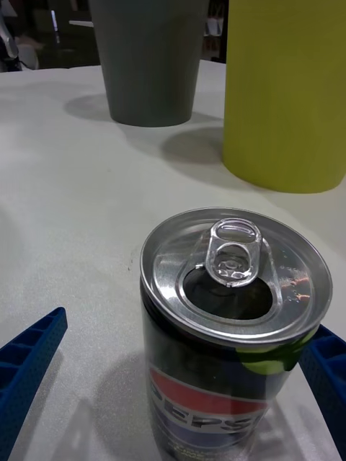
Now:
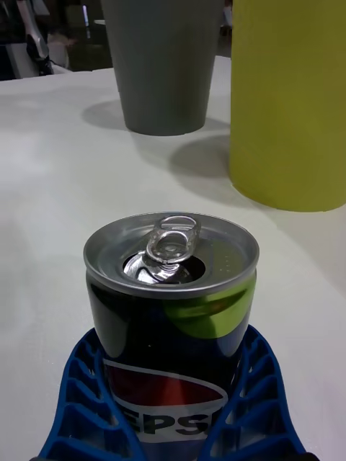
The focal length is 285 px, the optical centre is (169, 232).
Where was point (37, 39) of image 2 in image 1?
[6, 39]
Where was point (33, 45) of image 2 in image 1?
[2, 45]
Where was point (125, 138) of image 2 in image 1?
[113, 129]
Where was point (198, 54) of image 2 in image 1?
[187, 44]
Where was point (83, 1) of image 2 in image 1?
[51, 6]
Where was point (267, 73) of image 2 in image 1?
[268, 51]
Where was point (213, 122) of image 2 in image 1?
[199, 115]
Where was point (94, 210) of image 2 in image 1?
[90, 195]
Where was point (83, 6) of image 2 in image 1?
[52, 11]
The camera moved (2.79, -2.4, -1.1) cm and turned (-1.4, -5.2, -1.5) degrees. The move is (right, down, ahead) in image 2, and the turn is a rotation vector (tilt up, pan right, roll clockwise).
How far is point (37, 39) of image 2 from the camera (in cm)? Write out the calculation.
Same point in image 1: (6, 39)
Lens distortion: too large to triangulate
Depth: about 213.9 cm
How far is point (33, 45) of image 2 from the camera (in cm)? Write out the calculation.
Same point in image 1: (2, 45)
Lens distortion: too large to triangulate
Depth: about 216.1 cm
